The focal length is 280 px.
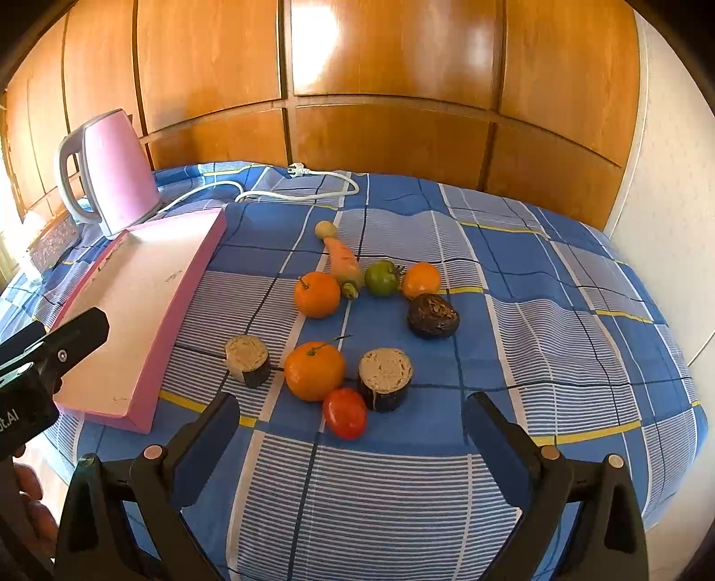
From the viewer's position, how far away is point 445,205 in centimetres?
38.6

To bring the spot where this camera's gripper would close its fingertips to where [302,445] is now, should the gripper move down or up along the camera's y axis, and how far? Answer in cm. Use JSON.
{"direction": "down", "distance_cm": 4.4}

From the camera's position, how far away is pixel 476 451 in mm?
144

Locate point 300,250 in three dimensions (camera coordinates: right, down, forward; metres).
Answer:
(-0.057, -0.069, 0.303)

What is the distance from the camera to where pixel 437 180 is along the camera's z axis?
18.74 inches

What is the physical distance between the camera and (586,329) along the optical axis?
21.8 cm

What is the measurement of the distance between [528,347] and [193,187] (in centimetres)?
62.6

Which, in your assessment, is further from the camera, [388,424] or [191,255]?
[191,255]

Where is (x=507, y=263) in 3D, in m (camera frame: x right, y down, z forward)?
(0.190, -0.058, 0.290)

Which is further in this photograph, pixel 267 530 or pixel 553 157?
pixel 553 157

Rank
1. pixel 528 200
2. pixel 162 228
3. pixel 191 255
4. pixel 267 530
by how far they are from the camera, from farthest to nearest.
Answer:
1. pixel 528 200
2. pixel 162 228
3. pixel 191 255
4. pixel 267 530

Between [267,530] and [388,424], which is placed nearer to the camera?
[267,530]

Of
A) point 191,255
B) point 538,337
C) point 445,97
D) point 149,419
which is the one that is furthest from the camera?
point 445,97

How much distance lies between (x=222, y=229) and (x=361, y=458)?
314mm

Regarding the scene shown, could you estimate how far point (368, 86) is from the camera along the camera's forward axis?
361 millimetres

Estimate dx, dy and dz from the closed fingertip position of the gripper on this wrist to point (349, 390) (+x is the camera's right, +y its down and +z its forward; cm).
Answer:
(-0.2, 1.0, 3.0)

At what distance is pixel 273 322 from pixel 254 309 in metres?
0.027

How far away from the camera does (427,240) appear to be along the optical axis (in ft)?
1.022

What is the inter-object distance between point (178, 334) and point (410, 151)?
47.5cm

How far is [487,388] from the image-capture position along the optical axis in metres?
0.175

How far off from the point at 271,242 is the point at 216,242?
0.072 m

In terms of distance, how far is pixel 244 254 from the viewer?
0.976ft

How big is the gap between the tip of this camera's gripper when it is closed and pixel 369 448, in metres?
0.051

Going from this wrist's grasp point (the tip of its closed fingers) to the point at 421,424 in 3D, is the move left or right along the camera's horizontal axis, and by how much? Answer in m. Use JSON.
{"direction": "right", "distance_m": 0.044}

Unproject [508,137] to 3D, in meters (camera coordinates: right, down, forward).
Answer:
(0.300, -0.331, 0.381)

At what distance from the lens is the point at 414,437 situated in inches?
6.09

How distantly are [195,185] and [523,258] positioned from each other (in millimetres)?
615
